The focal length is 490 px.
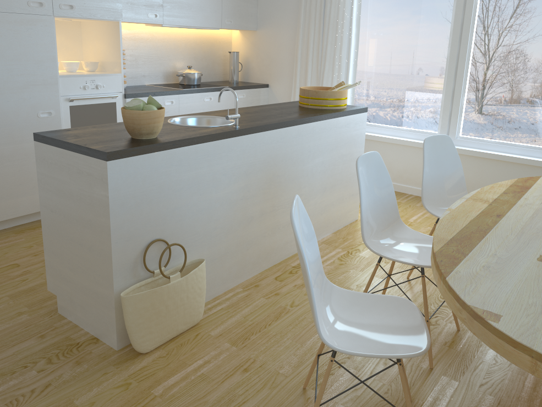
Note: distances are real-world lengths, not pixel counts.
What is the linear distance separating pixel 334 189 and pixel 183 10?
7.96 feet

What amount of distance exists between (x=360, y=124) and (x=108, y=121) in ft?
6.90

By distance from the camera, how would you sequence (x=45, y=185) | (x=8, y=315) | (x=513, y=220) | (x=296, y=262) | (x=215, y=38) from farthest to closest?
(x=215, y=38)
(x=296, y=262)
(x=8, y=315)
(x=45, y=185)
(x=513, y=220)

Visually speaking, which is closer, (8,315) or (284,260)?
(8,315)

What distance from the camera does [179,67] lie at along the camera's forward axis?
5.29 m

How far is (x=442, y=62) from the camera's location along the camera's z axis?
14.7ft

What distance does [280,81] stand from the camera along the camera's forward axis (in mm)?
5542

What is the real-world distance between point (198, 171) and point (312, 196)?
3.89 feet

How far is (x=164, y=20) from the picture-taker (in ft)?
14.8

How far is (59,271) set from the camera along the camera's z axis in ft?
8.23

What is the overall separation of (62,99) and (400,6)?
319 centimetres

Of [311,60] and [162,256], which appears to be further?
[311,60]

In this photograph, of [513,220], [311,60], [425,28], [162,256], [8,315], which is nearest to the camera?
[513,220]

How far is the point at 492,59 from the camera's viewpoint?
422cm

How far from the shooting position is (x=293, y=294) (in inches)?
114

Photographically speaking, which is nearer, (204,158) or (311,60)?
(204,158)

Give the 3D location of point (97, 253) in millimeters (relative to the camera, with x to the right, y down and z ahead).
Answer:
(-791, 225, 2245)

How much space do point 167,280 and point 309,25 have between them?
3.56m

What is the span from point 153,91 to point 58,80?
94 cm

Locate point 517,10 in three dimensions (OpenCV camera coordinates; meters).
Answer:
(2.08, -1.63, 4.01)

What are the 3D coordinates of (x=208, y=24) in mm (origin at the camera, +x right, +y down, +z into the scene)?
(-647, -1858, 4964)

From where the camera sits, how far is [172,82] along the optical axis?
5.26 m

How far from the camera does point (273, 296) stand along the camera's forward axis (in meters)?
2.86
